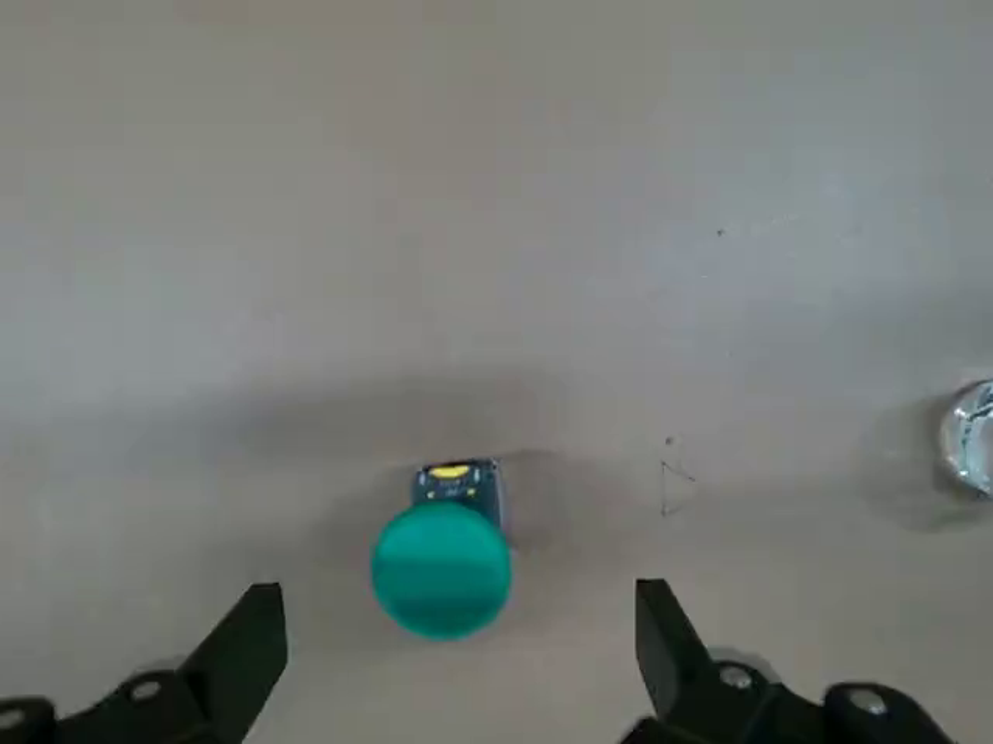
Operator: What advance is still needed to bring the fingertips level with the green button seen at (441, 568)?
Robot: 0.9 cm
